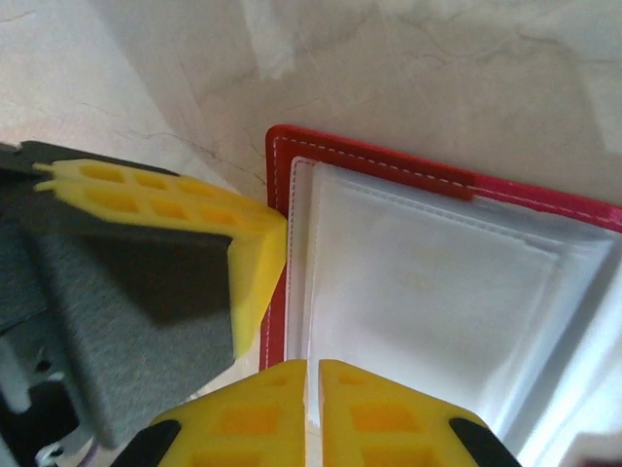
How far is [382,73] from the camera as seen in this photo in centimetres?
8.7

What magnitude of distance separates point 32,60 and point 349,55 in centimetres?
16.4

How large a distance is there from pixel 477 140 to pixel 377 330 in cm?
5.4

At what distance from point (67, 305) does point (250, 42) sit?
7.9 centimetres

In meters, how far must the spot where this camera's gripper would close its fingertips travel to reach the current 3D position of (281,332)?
0.045

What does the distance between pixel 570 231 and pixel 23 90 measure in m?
0.238

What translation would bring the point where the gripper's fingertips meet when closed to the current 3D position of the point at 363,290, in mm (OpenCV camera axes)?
(14, -20, 9)

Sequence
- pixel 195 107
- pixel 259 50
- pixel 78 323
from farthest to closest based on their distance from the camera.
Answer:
1. pixel 195 107
2. pixel 259 50
3. pixel 78 323

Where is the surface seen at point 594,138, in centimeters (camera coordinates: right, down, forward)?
(5.3, -1.8, 7.0)

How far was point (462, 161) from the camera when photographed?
0.277 feet

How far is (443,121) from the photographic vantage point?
83mm

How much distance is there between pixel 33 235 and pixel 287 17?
75 millimetres

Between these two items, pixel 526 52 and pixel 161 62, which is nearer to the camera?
pixel 526 52

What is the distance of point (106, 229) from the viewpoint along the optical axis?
6.8 centimetres

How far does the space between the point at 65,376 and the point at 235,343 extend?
0.036 metres

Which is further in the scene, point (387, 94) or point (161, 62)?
point (161, 62)

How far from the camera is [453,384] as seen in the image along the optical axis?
0.096 meters

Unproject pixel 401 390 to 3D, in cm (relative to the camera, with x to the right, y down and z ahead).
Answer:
(1.8, 2.9, 7.2)

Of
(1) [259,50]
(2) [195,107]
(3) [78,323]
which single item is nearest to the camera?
(3) [78,323]

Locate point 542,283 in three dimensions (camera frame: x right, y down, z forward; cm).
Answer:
(4.9, 1.0, 7.8)

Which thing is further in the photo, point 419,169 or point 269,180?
point 269,180

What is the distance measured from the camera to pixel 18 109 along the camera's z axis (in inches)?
7.95

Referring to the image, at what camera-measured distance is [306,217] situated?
0.108 m

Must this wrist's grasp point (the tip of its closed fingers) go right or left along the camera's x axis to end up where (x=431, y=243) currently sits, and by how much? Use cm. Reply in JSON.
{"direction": "right", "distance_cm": 2.7}

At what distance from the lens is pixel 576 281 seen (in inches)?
2.95

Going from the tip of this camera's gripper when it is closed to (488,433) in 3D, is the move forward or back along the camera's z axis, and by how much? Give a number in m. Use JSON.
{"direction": "back", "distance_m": 0.034}

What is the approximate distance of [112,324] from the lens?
7.2 cm
